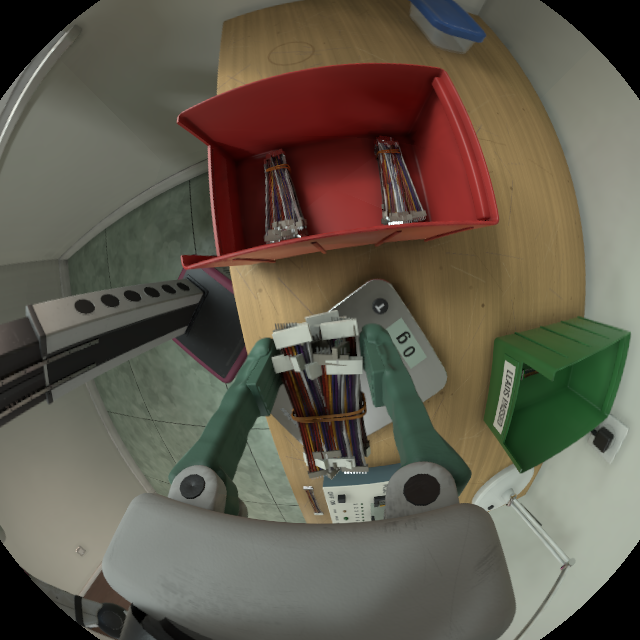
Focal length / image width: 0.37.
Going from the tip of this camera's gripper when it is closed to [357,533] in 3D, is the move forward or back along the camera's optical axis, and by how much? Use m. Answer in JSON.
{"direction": "back", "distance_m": 0.105}

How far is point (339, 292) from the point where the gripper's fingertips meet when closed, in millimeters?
145

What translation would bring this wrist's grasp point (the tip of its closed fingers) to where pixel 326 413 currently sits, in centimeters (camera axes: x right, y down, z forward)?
(0.3, 3.3, -0.9)

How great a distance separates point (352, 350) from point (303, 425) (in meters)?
0.054

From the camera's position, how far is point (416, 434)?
61 mm

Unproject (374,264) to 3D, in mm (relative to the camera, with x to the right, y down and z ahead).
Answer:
(62, -63, 257)

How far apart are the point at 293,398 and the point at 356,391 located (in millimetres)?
35

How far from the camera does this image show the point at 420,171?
0.222 meters

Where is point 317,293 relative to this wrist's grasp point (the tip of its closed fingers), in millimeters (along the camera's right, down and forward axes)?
(-3, -51, 136)

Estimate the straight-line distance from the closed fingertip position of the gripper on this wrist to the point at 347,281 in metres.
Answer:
0.148

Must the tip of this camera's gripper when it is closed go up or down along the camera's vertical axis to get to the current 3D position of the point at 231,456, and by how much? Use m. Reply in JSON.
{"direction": "down", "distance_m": 0.032}

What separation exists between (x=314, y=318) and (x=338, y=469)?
106 millimetres

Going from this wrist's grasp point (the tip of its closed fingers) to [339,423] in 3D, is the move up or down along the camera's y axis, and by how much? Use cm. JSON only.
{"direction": "down", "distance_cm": 4.0}

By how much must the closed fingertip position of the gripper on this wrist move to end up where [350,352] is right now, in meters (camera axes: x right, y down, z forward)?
(0.016, -0.003, -0.012)

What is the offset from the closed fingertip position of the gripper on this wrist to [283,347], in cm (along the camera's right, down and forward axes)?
(-1.9, -0.6, -1.7)

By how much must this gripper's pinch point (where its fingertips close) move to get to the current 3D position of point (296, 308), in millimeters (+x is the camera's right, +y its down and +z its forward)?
(-28, -34, 143)

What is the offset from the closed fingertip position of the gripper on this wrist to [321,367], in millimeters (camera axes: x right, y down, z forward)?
(0, 4, -15)

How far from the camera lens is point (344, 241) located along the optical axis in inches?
7.09

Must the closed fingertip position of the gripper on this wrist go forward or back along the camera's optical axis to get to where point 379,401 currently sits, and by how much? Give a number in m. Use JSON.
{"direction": "back", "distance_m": 0.035}

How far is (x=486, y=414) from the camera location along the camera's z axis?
0.276m
